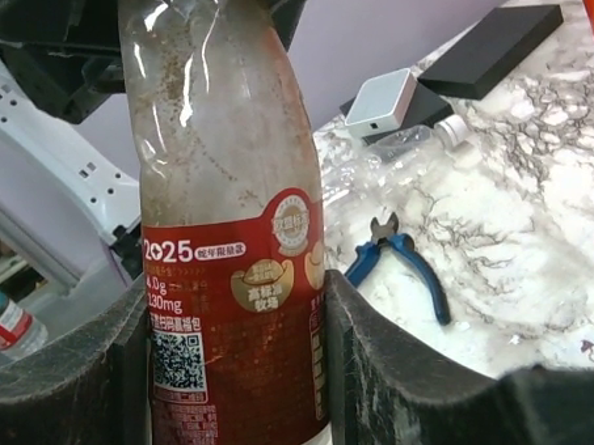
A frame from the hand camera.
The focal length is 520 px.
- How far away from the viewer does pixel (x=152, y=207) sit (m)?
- 0.114 m or so.
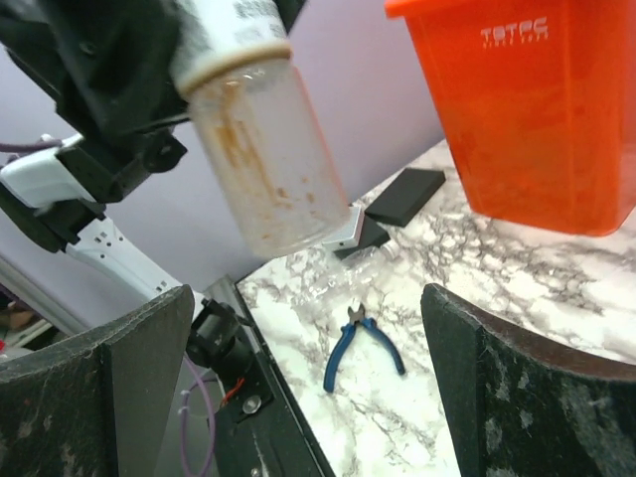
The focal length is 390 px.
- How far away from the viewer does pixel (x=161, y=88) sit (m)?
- 0.168 m or so.
